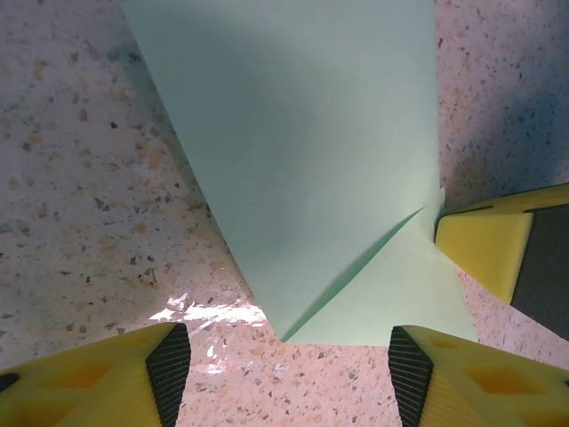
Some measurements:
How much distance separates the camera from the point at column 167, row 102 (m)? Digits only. 0.094
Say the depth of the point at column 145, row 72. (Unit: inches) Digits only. 3.5
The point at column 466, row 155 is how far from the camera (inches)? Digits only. 6.3
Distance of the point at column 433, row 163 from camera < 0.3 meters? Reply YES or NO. YES
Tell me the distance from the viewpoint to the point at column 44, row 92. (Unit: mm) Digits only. 81
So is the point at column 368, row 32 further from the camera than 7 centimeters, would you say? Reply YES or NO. YES
